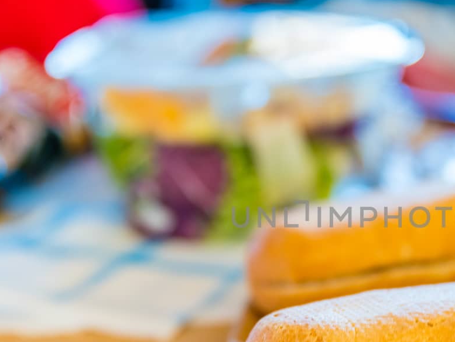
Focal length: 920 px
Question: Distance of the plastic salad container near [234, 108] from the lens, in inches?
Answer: 17.1

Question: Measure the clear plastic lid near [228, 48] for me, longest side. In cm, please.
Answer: 19.4

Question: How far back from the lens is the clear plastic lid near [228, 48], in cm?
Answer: 46.8

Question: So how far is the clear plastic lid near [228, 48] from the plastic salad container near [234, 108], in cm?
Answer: 4.8

